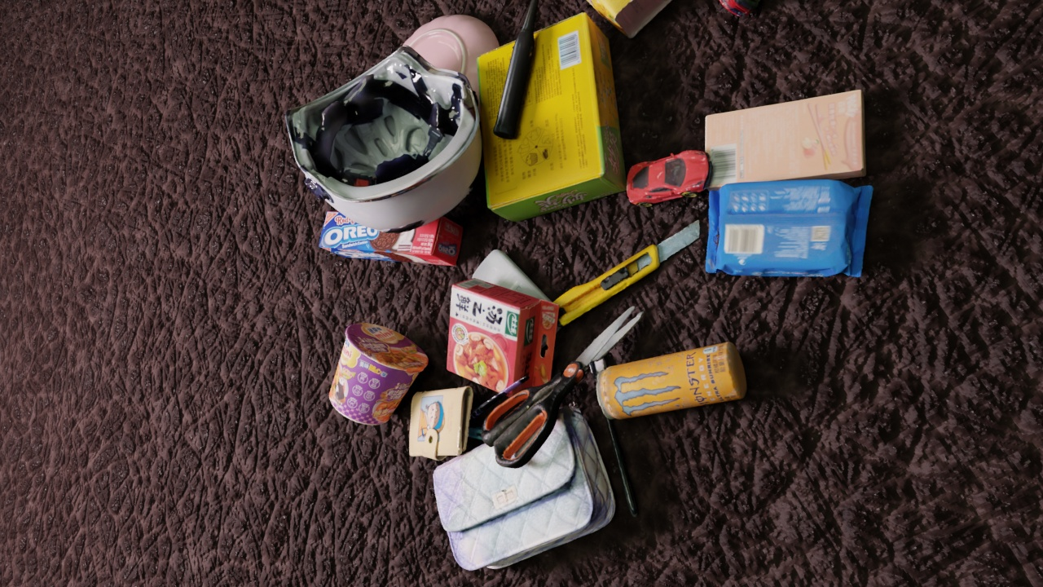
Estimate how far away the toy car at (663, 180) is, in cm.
82.1
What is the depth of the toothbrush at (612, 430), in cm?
82.1
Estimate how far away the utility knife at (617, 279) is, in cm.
84.1
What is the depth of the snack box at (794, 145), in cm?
77.4
